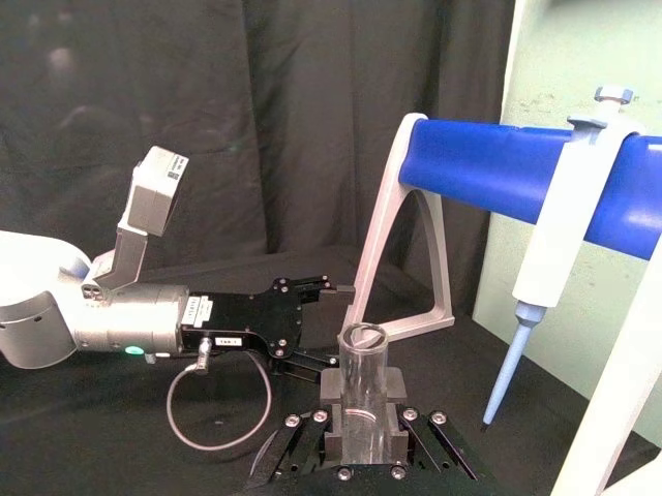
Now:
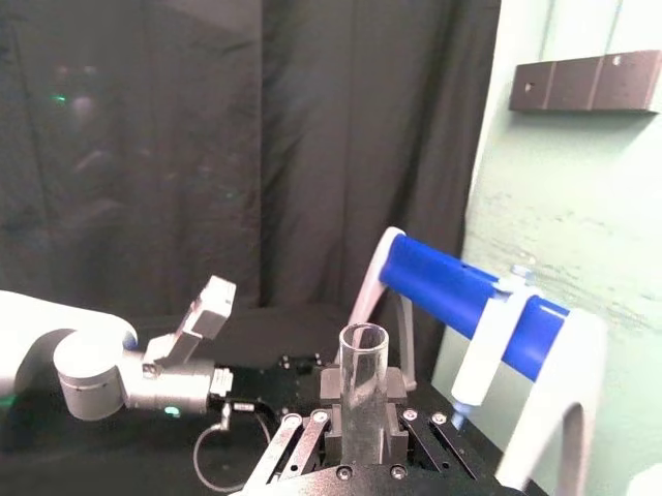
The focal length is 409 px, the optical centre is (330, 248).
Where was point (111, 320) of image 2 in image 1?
[54, 245]
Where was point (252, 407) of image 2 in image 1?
[240, 341]
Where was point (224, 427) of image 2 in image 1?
[202, 366]
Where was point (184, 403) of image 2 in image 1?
[147, 339]
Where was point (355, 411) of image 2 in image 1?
moved
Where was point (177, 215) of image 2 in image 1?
hidden
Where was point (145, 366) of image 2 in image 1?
[85, 290]
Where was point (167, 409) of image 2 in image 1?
[127, 349]
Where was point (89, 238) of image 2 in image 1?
[62, 181]
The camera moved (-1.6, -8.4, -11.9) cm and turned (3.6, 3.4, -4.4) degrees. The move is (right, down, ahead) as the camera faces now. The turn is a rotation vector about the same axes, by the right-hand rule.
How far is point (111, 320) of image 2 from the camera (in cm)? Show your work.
Same point in image 1: (54, 245)
Lens distortion: small
Without the rotation = (54, 245) rotated by (-3.6, -3.4, 4.4) degrees = (17, 248)
Shift in x = 17 - 111 = -94 px
Pixels from centre = 17 - 330 = -313 px
Depth = (focal length * move right - pixels from centre * move ahead) / shift = (409 * (-1.6) - (-313) * (-11.9)) / (-94) = (-654.4 - 3724.7) / (-94) = -4379.1 / (-94) = 46.6 cm
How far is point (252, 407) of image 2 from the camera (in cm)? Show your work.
Same point in image 1: (240, 341)
Lens distortion: small
Without the rotation = (240, 341) rotated by (-3.6, -3.4, 4.4) degrees = (204, 362)
Shift in x = 204 - 252 = -48 px
Pixels from centre = 204 - 330 = -126 px
Depth = (focal length * move right - pixels from centre * move ahead) / shift = (409 * (-1.6) - (-126) * (-11.9)) / (-48) = (-654.4 - 1499.4) / (-48) = -2153.8 / (-48) = 44.9 cm
